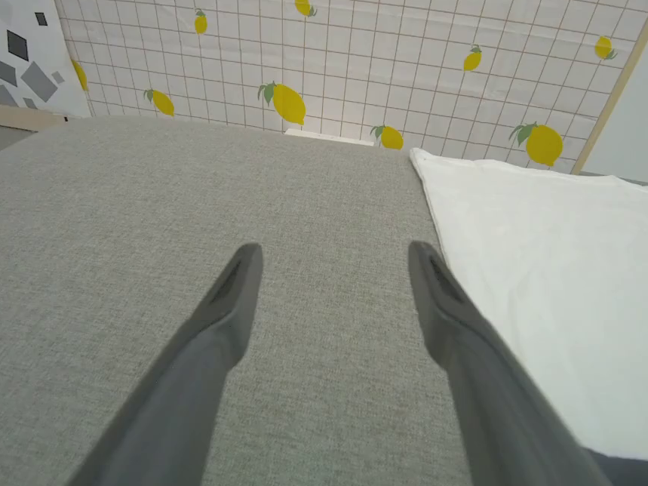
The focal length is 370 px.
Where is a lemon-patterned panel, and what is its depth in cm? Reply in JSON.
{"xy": [367, 46], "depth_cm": 75.0}
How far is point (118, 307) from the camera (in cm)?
20.1
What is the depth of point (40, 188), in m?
0.296
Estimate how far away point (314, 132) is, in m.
0.882
